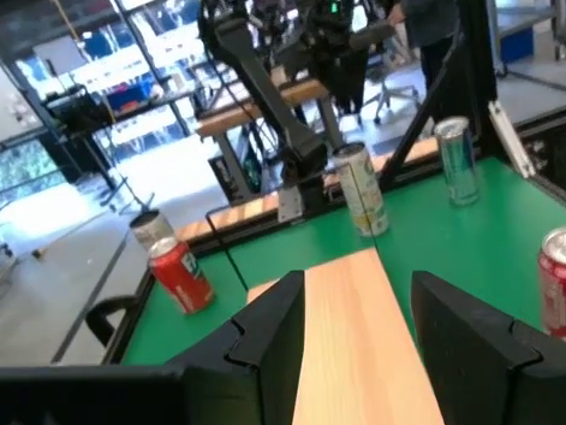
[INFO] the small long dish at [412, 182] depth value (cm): small long dish not visible
